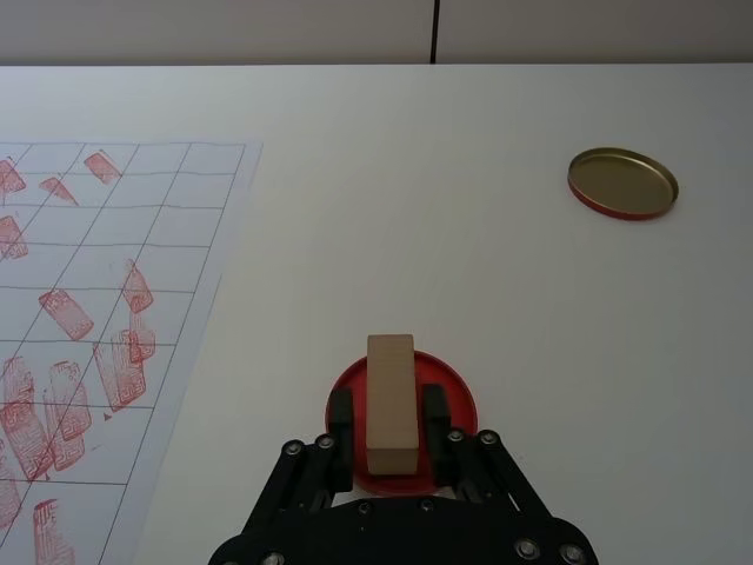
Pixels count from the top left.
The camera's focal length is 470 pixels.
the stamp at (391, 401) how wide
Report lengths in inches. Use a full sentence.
Width-wise, the stamp at (391, 401) comes in at 0.7 in.
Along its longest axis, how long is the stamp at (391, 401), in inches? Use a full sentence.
The object referred to as the stamp at (391, 401) is roughly 2.0 in long.
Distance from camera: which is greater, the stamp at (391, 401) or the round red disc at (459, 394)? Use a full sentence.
From the camera's viewpoint, the farther of the stamp at (391, 401) and the round red disc at (459, 394) is the round red disc.
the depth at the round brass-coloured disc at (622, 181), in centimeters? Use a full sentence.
The distance from the camera to the round brass-coloured disc at (622, 181) is 30.0 cm.
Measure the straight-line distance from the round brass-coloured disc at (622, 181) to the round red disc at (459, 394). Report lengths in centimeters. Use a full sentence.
The round red disc at (459, 394) lies at a distance from the round brass-coloured disc at (622, 181) of about 19.9 cm.
